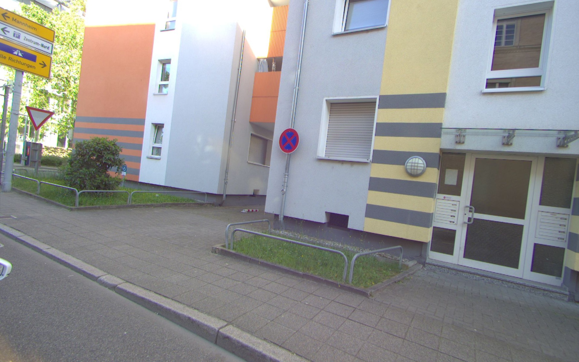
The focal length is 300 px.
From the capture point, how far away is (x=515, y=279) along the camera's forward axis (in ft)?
17.3

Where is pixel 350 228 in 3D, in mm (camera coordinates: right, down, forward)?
(1299, 831, 6457)

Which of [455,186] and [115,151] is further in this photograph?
[115,151]

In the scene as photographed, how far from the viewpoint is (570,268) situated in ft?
15.9

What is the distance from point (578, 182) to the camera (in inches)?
197

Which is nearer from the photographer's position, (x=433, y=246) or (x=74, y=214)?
(x=433, y=246)

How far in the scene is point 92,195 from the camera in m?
9.35

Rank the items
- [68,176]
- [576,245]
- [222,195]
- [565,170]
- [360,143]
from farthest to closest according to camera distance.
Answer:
[222,195], [68,176], [360,143], [565,170], [576,245]

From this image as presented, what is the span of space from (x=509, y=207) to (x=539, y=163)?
9.18ft

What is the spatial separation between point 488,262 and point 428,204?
149 centimetres

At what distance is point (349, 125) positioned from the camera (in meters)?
6.91

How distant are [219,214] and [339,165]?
16.5 feet

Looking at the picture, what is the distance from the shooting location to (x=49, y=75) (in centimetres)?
1001

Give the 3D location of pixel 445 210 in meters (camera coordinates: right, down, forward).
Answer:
(3.10, 0.40, 5.95)

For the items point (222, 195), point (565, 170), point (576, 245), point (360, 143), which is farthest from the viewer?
point (222, 195)

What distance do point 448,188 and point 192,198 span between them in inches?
384

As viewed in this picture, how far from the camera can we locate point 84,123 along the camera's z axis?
1566cm

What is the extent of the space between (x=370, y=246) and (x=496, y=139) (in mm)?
3018

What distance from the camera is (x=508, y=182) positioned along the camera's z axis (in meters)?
7.01

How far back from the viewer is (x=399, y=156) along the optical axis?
6.00 m

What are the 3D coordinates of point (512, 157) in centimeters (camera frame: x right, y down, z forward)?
(406, -55, 545)

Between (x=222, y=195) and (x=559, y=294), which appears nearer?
(x=559, y=294)

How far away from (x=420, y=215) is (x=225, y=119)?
850 centimetres
